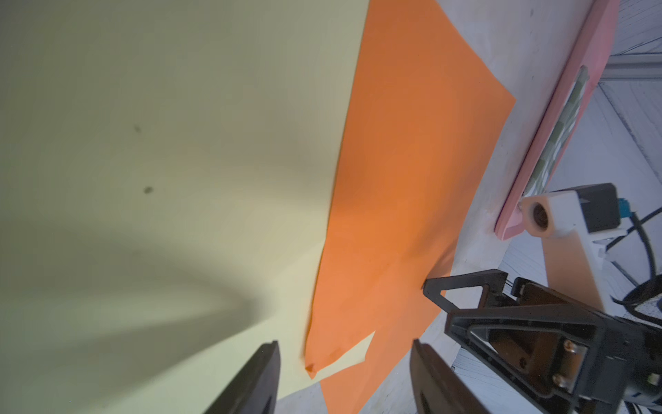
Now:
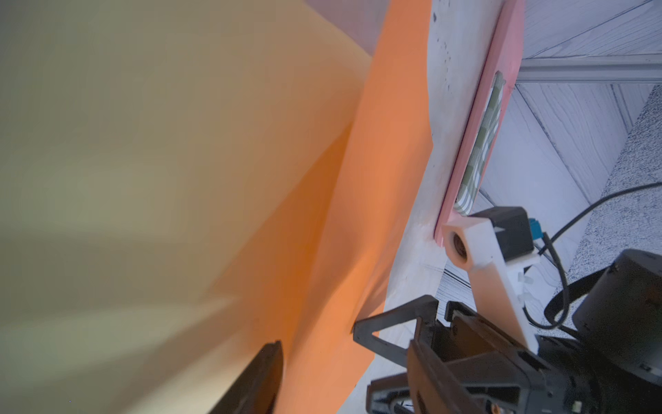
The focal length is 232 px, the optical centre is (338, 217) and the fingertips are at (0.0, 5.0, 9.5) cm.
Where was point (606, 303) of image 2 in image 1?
out of view
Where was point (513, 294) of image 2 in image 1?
[594, 262]
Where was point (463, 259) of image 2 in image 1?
[542, 228]
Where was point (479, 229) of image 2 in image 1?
[563, 199]
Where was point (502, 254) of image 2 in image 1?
[586, 224]
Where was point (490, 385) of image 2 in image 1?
[566, 322]
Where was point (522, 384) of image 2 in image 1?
[599, 325]
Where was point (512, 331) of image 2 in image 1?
[588, 297]
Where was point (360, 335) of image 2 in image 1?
[430, 290]
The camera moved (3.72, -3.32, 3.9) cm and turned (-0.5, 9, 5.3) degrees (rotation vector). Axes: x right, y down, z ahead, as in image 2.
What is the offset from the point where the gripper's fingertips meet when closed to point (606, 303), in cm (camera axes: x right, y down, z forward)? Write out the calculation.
Same point in image 1: out of view, so can't triangulate
Depth by eye ≈ 14.7 cm
Right of the camera ≈ 17.1 cm
Down from the camera ≈ 5.1 cm
From the fingertips = (right, down, depth) − fingertips = (17.1, 5.1, 14.7) − (0.0, 5.0, 9.5) = (17.1, 0.1, 5.2) cm
Would the fingertips close on that exact spot? no
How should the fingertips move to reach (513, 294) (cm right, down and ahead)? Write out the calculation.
Same point in image 1: (594, 262)
Lens distortion: small
With the camera's turn undone = (594, 262) rotated by (0.5, -9, -5.3) degrees = (527, 235)
Shift in y = 235 − 294 = -59 px
Pixels from centre = 235 − 217 = 18 px
Depth = (focal length × move down − pixels from centre × move ahead) / shift = (232 × (-3.32) − 18 × 3.9) / (-59) = (-770.24 − 70.2) / (-59) = -840.44 / (-59) = 14.2 cm
Right of the camera ≈ 10.8 cm
Down from the camera ≈ 4.3 cm
From the fingertips = (right, down, depth) − fingertips = (10.8, 4.3, 14.2) − (0.0, 5.0, 9.5) = (10.8, -0.7, 4.7) cm
Would the fingertips close on that exact spot? no
